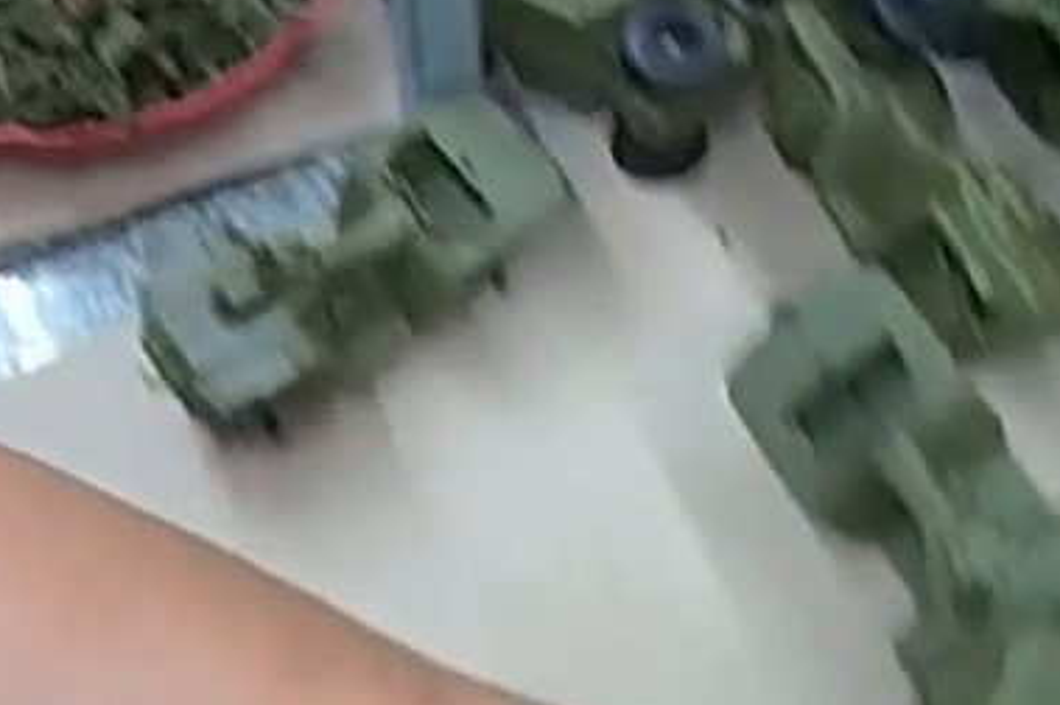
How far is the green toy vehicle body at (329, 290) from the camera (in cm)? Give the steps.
Endpoints: (159, 381), (547, 150)
Real size ≈ 18.3 cm
Size in pixels = √((547 - 159)² + (381 - 150)²) = 452 px
Focal length ≈ 1570 px
Depth = focal length × real size / size in pixels = 1570 × 18.3 / 452 = 63.6 cm
